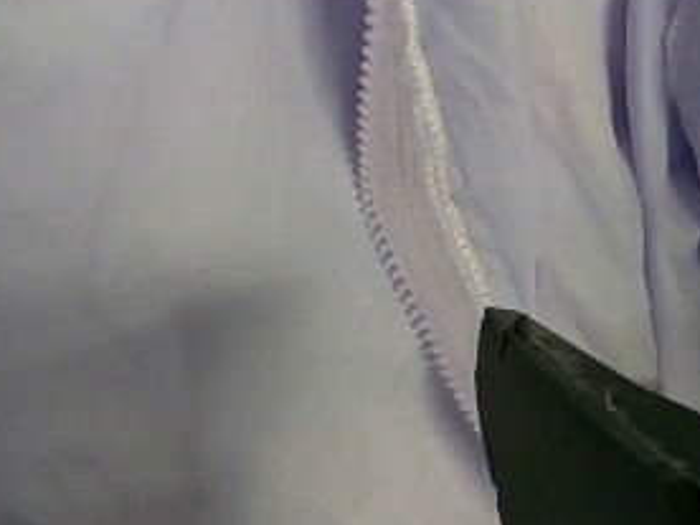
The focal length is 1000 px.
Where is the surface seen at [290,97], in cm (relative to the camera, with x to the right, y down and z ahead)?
(-1.3, -3.5, 20.7)

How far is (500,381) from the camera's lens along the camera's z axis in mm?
139

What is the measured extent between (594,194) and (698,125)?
0.032 m

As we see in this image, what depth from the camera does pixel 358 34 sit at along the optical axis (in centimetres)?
21.1

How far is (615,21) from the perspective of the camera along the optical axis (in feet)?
0.815

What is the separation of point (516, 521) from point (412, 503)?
0.131m

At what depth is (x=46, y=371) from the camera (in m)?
0.188

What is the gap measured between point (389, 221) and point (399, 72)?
1.35 inches

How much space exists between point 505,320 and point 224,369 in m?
0.093

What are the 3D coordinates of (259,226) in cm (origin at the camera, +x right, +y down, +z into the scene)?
(-2.0, -0.8, 21.3)

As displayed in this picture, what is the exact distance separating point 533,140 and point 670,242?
0.066 meters

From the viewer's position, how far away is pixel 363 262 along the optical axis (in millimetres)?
230

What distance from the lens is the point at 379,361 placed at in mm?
240

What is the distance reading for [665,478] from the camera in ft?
0.288

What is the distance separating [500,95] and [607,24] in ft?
0.121

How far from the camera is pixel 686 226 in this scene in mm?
283

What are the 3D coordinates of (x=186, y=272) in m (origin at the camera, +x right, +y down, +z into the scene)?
(-0.034, 0.002, 0.205)

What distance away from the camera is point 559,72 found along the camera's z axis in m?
0.239

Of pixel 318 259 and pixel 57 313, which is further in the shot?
pixel 318 259

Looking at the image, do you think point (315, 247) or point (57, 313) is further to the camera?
point (315, 247)
